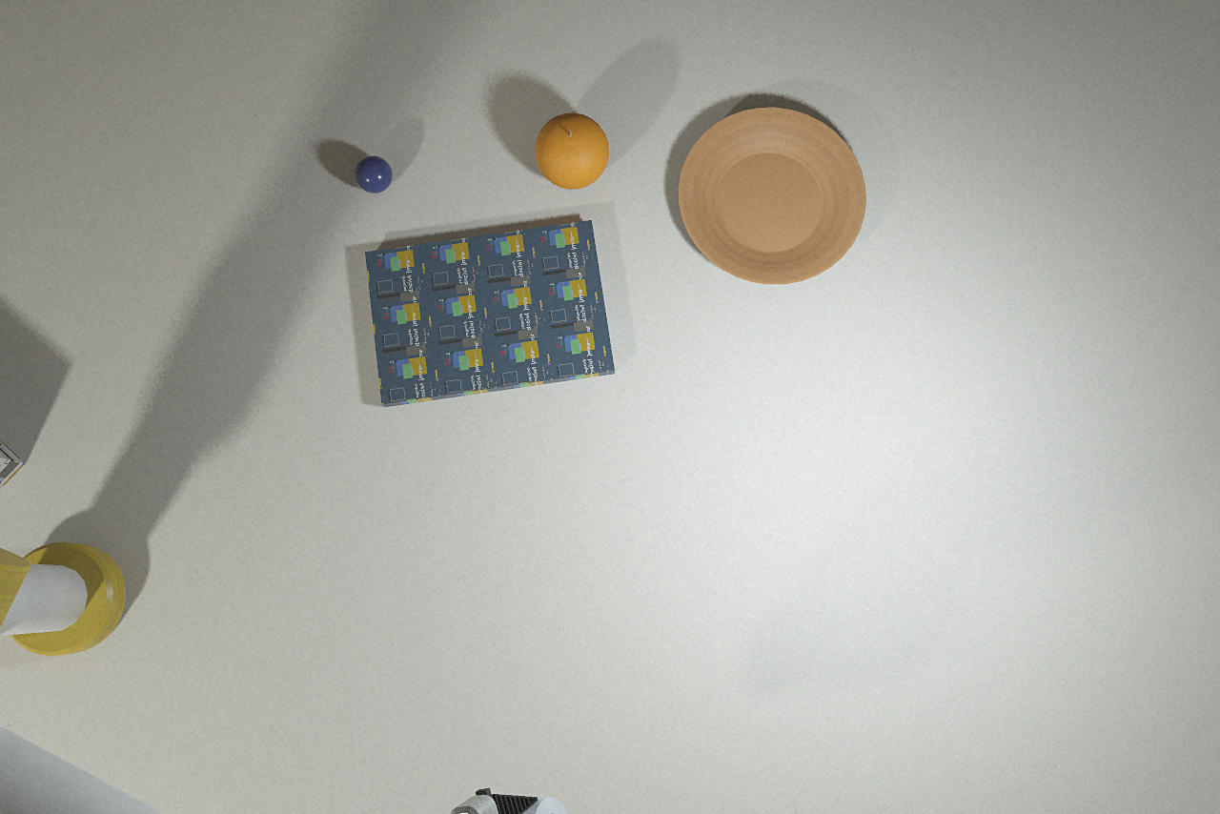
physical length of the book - 242 mm
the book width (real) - 169 mm
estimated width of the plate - 200 mm
